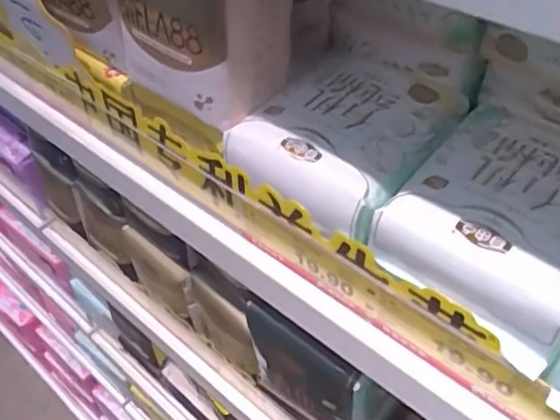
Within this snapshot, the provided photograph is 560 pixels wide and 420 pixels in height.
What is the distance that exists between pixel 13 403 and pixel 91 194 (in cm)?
131.1

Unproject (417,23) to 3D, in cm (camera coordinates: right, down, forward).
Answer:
(7.4, -10.1, 32.1)

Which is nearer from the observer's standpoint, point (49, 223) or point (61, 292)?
point (49, 223)

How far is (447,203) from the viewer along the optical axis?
0.902ft

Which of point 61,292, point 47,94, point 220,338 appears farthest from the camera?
point 61,292

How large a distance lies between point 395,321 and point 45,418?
1.598 m

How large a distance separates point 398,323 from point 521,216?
0.280 ft

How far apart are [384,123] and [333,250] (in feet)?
0.242

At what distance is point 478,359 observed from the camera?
283 mm

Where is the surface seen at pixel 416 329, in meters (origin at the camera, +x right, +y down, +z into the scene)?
(0.068, 0.060, 0.303)

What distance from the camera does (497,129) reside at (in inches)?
12.11

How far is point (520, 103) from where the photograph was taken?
1.062 feet

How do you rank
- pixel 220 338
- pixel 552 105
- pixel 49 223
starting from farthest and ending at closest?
pixel 49 223, pixel 220 338, pixel 552 105

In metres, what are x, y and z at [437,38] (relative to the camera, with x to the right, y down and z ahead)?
(0.086, -0.094, 0.326)

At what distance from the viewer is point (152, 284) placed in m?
0.560

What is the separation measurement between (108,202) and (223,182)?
10.12 inches

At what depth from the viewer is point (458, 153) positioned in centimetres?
29.8

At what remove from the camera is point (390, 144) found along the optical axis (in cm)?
31.0

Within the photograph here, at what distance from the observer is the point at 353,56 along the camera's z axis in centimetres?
35.8

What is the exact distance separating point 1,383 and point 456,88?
1.674 metres

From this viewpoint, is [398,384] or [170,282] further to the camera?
[170,282]

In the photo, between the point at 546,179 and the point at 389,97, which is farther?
the point at 389,97

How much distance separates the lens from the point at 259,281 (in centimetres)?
36.9
